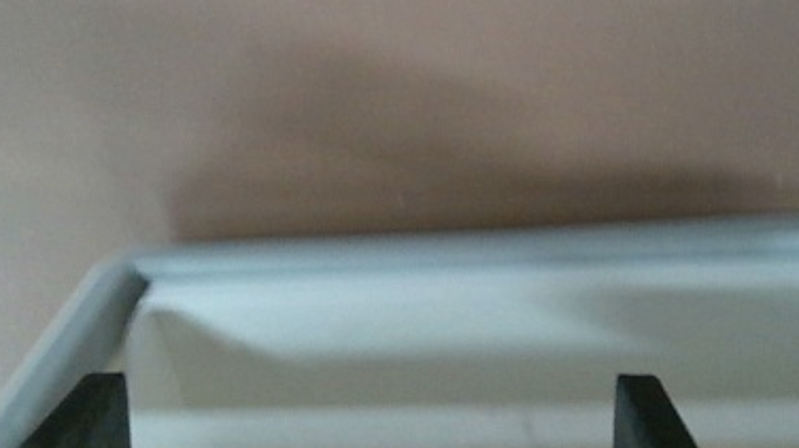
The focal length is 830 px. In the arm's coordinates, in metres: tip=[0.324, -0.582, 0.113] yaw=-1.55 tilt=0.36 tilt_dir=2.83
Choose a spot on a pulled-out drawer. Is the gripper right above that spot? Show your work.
Pulled-out drawer: at (545, 325)
Where the gripper would land: (433, 147)
Gap right in the picture ≈ 0.039 m
Gap up in the picture ≈ -0.053 m
Picture right, in the arm's axes = (cos(yaw), sin(yaw)) = (cos(-1.55), sin(-1.55)) = (0.021, -1.000)
Picture up, in the arm's axes = (-sin(yaw), cos(yaw)) = (1.000, 0.021)
Move = gap right * picture right + gap up * picture up = 0.039 * (0.021, -1.000) + (-0.053) * (1.000, 0.021) = (-0.052, -0.040) m
Target = tip + move = (0.324, -0.582) + (-0.052, -0.040) = (0.272, -0.622) m
Distance to move = sqrt((-0.052)^2 + (-0.040)^2) = 0.066 m
Lined up (within 0.02 m)? 0.066 >= 0.02, so no
